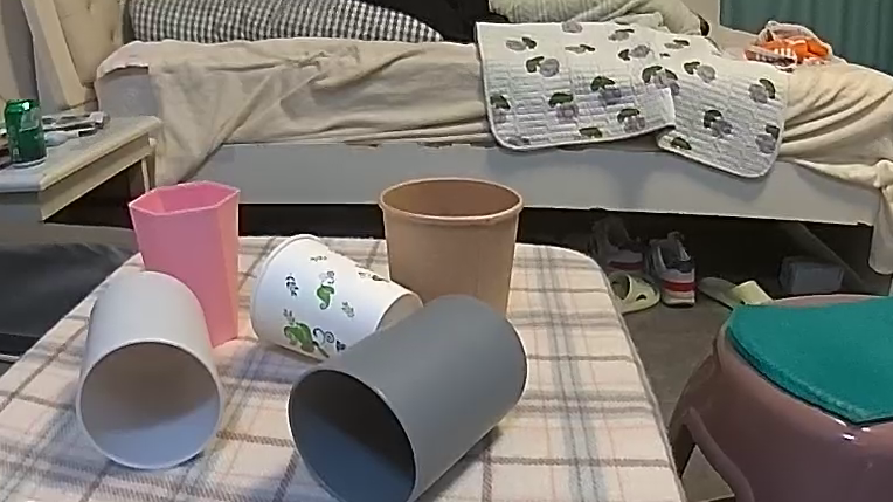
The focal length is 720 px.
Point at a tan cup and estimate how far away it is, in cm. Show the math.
Location: (451, 234)
Opposite edges: (385, 230), (513, 249)
Span in the image = √((513 - 385)² + (249 - 230)²) = 129 px
Physical span ≈ 7.7 cm
Distance = focal length · physical span / span in the image = 720 · 7.7 / 129 = 43.0 cm
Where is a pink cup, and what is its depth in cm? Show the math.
Location: (185, 229)
Opposite edges: (144, 264), (237, 264)
Span in the image = 237 - 144 = 93 px
Physical span ≈ 5.8 cm
Distance = focal length · physical span / span in the image = 720 · 5.8 / 93 = 44.9 cm
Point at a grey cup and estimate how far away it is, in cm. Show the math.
Location: (457, 345)
Opposite edges: (318, 479), (494, 309)
Span in the image = √((494 - 318)² + (479 - 309)²) = 245 px
Physical span ≈ 11.5 cm
Distance = focal length · physical span / span in the image = 720 · 11.5 / 245 = 33.8 cm
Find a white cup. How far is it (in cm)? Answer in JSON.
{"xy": [146, 387], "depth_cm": 36.3}
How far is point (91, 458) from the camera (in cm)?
34.5
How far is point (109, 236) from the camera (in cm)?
87.0
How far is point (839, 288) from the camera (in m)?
1.651
